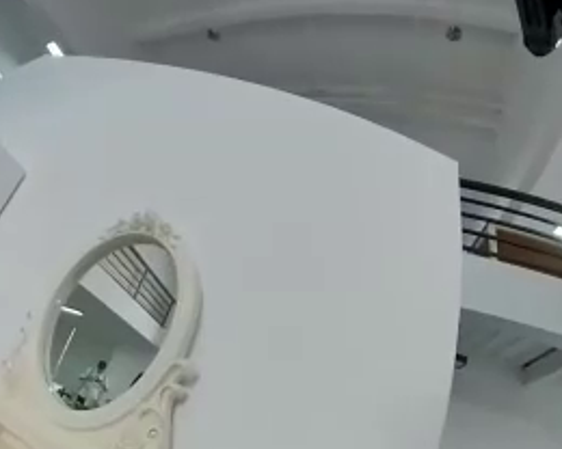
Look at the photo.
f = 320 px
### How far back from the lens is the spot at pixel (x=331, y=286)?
Looks like 87.2cm.

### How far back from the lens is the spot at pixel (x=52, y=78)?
Looks like 224.5cm.

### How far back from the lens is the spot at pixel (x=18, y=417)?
Looks like 59.8cm.

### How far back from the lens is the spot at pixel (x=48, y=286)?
Looks like 87.5cm.

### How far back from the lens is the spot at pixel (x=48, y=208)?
Looks like 122.0cm.

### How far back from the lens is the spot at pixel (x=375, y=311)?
Looks like 82.3cm.

